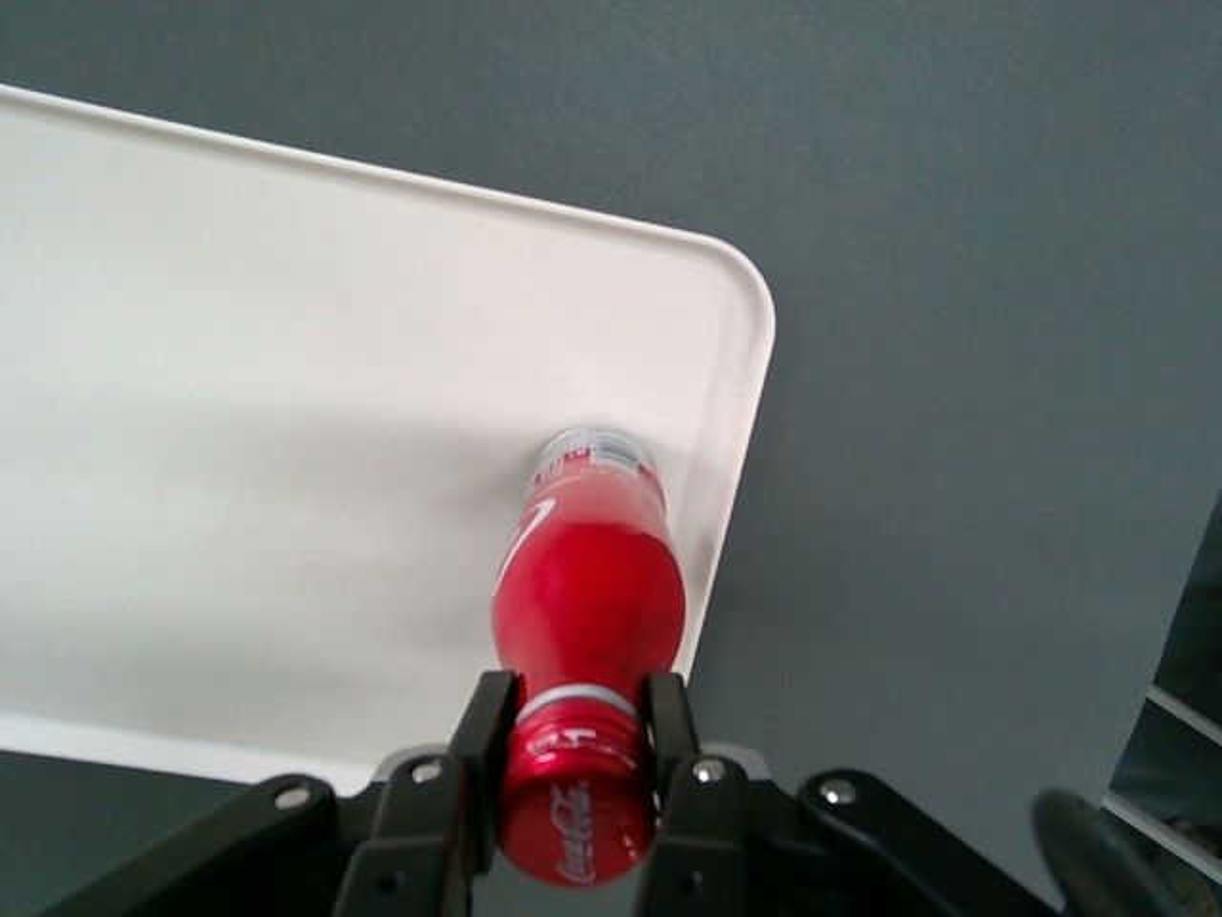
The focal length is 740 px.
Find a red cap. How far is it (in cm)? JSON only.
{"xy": [577, 812], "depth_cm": 11.7}
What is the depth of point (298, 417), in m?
0.282
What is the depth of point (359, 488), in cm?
29.0
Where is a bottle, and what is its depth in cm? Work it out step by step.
Position in the image: (589, 574)
Edge pixels: (499, 657), (674, 657)
Size in pixels = 674 − 499 = 175 px
Actual size ≈ 3.9 cm
Depth = focal length × actual size / size in pixels = 740 × 3.9 / 175 = 16.5 cm
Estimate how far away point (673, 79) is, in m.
0.260
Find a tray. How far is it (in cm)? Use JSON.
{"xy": [249, 440], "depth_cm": 28.3}
